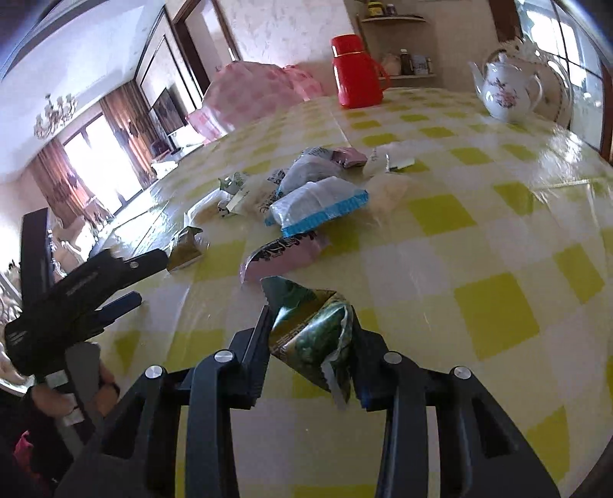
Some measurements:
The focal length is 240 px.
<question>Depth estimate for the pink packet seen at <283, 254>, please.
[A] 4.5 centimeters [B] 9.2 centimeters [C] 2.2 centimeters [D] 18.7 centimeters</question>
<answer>D</answer>
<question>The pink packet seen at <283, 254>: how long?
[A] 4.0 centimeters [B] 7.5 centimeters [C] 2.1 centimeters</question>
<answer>B</answer>
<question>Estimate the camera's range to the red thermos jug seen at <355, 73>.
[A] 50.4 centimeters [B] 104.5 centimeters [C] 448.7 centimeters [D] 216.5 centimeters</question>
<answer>A</answer>
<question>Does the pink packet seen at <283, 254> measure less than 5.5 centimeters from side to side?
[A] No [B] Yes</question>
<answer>B</answer>
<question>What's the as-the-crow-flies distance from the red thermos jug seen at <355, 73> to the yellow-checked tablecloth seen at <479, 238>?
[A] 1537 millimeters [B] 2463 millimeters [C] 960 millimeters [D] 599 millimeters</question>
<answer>D</answer>
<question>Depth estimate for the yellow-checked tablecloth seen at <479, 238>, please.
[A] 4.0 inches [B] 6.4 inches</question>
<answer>B</answer>
